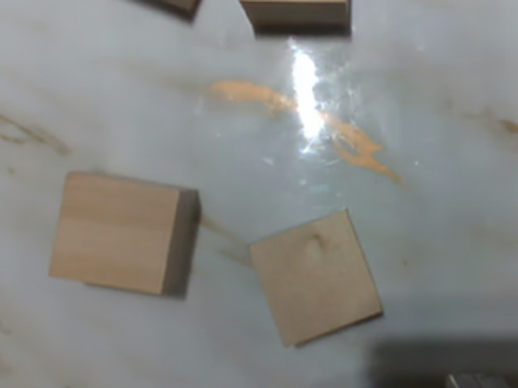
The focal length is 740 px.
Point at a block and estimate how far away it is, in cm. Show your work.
Pixel: (127, 229)
Edge pixels: (59, 223), (190, 244)
Apparent size = √((190 - 59)² + (244 - 223)²) = 133 px
Actual size ≈ 6.3 cm
Distance = focal length × actual size / apparent size = 740 × 6.3 / 133 = 35.1 cm
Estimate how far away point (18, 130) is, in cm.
38.0
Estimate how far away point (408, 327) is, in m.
0.385
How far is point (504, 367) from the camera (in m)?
0.386
